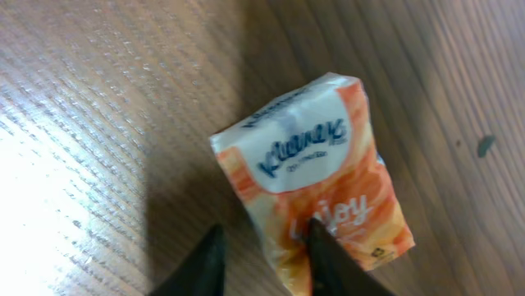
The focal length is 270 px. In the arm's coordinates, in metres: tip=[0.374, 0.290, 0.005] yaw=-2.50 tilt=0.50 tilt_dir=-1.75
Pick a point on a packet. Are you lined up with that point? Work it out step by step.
Packet: at (301, 163)
Spot straight below the gripper: (259, 244)
Gap right in the picture ≈ 0.008 m
Gap up in the picture ≈ 0.031 m
Picture right, in the arm's axes = (cos(yaw), sin(yaw)) = (cos(-2.50), sin(-2.50)) = (-0.801, -0.598)
Picture up, in the arm's axes = (-sin(yaw), cos(yaw)) = (0.598, -0.801)
Move = gap right · picture right + gap up · picture up = 0.008 · (-0.801, -0.598) + 0.031 · (0.598, -0.801) = (0.012, -0.030) m
Goal = tip + move = (0.374, 0.290) + (0.012, -0.030) = (0.386, 0.260) m
Distance to move = √(0.012² + (-0.030)²) = 0.032 m
Lined up (within 0.02 m)? 0.032 ≥ 0.02, so no
